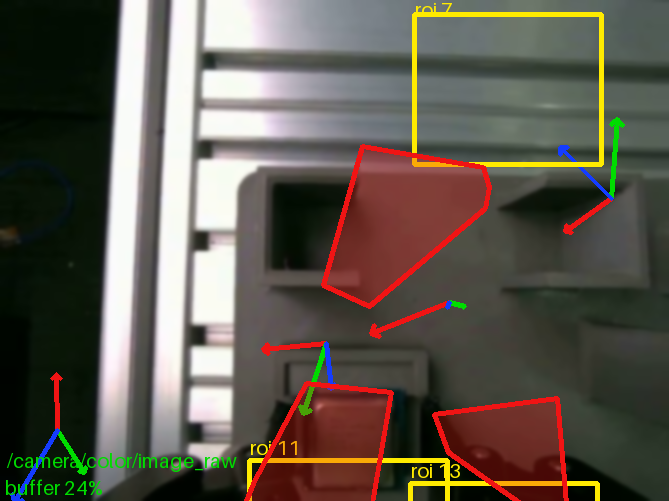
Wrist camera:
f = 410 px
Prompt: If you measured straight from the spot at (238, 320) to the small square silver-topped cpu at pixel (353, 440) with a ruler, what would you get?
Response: 6.4 centimeters

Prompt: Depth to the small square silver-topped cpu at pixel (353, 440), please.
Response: 15.0 centimeters

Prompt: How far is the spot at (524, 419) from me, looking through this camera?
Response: 16.6 centimeters

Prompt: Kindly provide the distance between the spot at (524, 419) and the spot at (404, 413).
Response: 5.3 centimeters

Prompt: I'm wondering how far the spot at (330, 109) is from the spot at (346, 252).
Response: 6.4 centimeters

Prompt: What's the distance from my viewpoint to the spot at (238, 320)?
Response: 16.7 centimeters

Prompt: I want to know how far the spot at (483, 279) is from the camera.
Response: 17.0 centimeters

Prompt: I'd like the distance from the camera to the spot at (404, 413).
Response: 15.4 centimeters

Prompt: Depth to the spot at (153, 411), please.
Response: 17.1 centimeters

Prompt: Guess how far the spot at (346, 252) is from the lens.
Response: 17.0 centimeters

